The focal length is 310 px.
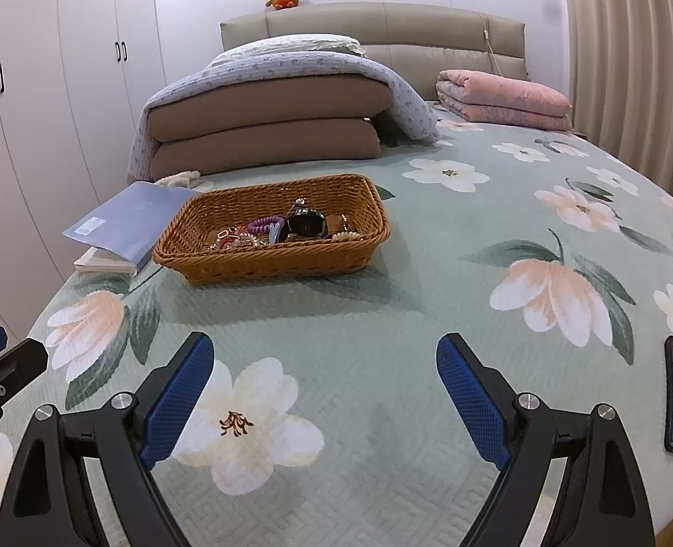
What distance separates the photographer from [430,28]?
1321mm

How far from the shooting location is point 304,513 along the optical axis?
6.80 inches

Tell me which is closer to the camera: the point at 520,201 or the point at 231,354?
the point at 231,354

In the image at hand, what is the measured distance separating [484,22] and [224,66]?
67.04 inches

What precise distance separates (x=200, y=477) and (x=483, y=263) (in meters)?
0.394

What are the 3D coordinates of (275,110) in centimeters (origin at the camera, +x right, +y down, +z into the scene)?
(-14.6, -39.2, 66.1)

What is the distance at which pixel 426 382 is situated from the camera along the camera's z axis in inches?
10.04

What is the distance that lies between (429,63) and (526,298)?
167.4cm

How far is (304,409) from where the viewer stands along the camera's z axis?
0.244m

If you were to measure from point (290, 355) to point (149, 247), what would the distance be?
0.319m

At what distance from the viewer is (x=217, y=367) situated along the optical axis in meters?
0.280

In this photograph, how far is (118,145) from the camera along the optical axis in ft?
4.104

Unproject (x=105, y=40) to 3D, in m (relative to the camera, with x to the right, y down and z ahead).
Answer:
(-1.218, -1.209, 0.918)

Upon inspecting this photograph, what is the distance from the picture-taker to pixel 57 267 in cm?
89.2

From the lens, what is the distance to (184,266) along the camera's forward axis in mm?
342

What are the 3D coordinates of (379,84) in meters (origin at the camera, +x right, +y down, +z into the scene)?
(0.111, -0.465, 0.659)

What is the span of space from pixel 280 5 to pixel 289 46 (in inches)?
27.04

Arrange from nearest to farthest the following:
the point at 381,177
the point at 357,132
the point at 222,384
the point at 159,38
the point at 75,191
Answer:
the point at 222,384 → the point at 381,177 → the point at 357,132 → the point at 75,191 → the point at 159,38

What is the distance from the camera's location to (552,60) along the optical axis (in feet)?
4.700

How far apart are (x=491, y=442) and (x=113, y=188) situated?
175.4cm

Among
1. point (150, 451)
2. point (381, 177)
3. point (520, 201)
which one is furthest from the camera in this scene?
point (381, 177)

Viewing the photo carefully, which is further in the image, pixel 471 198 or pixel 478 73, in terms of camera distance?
pixel 478 73
